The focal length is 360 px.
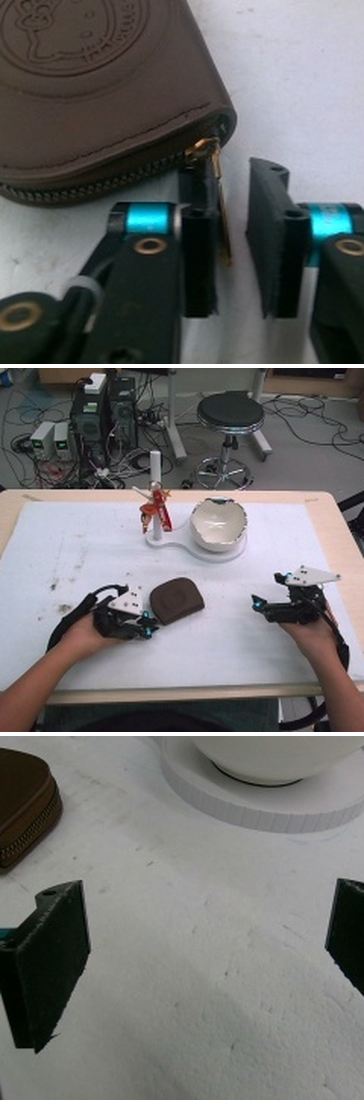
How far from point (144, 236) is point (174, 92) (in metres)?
0.046

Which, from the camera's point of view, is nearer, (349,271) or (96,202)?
(349,271)

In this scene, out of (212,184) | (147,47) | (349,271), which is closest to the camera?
(349,271)

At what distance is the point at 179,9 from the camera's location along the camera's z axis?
0.382 feet

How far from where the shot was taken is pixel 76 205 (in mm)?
117

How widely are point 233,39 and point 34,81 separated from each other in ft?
0.258

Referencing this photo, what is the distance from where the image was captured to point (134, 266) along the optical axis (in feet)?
0.215

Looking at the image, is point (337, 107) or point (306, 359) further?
point (337, 107)

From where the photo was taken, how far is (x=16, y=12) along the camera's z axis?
0.119 meters

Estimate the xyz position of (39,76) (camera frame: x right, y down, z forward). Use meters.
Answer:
(-0.041, -0.030, 0.106)

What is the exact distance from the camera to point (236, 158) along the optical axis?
0.121m

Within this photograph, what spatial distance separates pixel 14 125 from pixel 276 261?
0.077 m

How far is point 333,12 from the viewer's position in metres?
0.148

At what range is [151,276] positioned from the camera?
63 millimetres

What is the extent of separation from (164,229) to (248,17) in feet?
0.361

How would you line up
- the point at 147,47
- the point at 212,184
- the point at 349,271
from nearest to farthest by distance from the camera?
the point at 349,271 < the point at 212,184 < the point at 147,47

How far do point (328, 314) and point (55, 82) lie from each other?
0.092m

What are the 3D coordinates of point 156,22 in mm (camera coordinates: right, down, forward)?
(-8, -50, 114)

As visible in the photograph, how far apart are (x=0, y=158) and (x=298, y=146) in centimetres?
9.0

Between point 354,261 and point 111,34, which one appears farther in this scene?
point 111,34

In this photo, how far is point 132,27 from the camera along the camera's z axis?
0.371ft

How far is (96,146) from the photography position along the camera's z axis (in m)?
0.097

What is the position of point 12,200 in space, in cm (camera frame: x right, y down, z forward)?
(-5.4, 0.6, 11.9)
